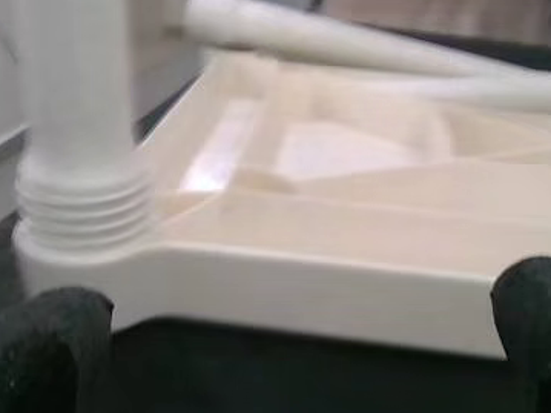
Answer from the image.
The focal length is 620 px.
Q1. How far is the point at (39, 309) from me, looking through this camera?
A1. approximately 82 mm

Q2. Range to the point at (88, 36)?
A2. approximately 184 mm

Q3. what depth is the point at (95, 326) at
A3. approximately 88 mm

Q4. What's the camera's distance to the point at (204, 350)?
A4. approximately 239 mm

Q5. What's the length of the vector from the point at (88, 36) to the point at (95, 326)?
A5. approximately 121 mm

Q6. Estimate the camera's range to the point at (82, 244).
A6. approximately 209 mm

